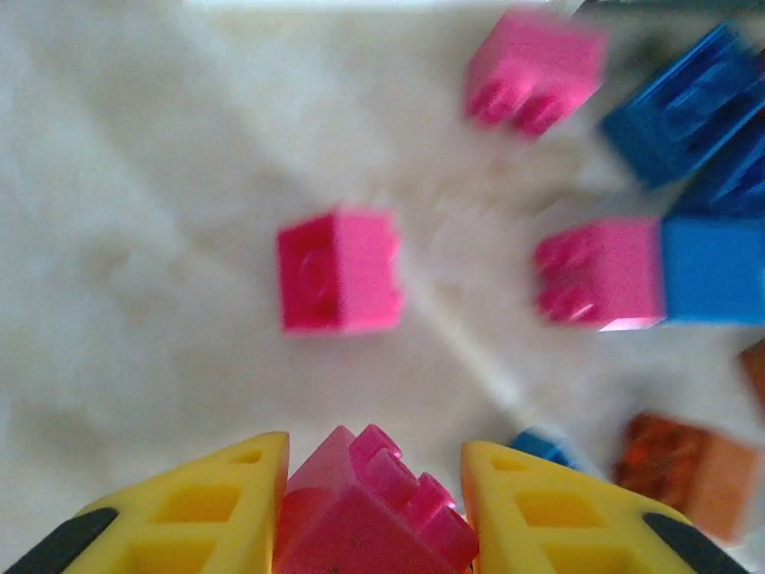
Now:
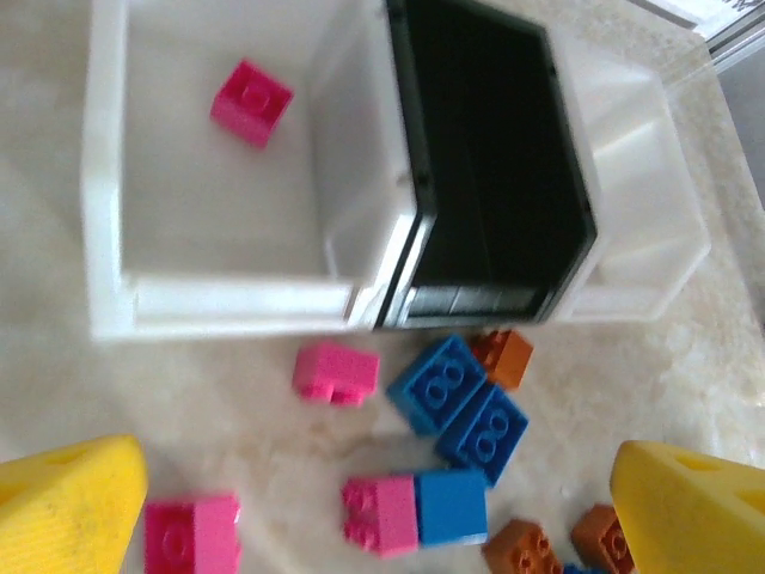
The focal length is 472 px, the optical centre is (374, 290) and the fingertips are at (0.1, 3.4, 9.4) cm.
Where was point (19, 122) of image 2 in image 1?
out of view
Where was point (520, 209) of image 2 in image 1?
out of view
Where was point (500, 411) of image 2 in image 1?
out of view
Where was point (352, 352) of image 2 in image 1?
[557, 28]
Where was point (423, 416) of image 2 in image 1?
[662, 152]
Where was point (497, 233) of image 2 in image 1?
out of view
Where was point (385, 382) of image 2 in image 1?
[596, 114]
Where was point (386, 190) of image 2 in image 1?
out of view
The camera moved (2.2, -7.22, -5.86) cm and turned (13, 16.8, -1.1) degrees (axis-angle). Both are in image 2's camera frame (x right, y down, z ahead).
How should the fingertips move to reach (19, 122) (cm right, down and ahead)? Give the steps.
Same point in image 1: out of view, so can't triangulate
Depth ≈ 20.9 cm
Right of the camera ≈ -16.0 cm
Down from the camera ≈ -7.6 cm
Offset = (right, down, depth) − fingertips = (-16.0, -7.6, 20.9) − (0.1, 3.4, 9.4) = (-16.1, -11.0, 11.5) cm
Is that point where the fingertips would close? no
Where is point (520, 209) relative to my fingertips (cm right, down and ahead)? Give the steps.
Same point in image 1: out of view, so can't triangulate
Depth ≈ 29.5 cm
Right of the camera = (x − centre x) × depth ÷ focal length = (520 − 374) × 29.5 ÷ 472 = 9.1 cm
Down from the camera = (y − centre y) × depth ÷ focal length = (209 − 290) × 29.5 ÷ 472 = -5.1 cm
Offset = (right, down, depth) − fingertips = (9.1, -5.1, 29.5) − (0.1, 3.4, 9.4) = (9.0, -8.5, 20.1) cm
Is that point where the fingertips would close? no
